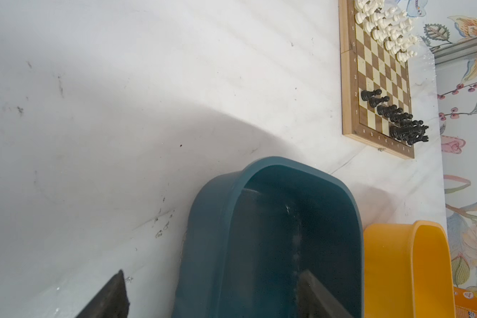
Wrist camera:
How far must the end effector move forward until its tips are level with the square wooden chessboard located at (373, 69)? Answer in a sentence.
The along-axis distance from the fingertips to the square wooden chessboard located at (373, 69) works out to 34.7 cm.

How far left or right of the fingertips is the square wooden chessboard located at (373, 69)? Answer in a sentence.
Laterally, the square wooden chessboard located at (373, 69) lies away from the gripper tips by 26.9 cm to the right.

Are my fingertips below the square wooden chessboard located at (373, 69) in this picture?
Yes.

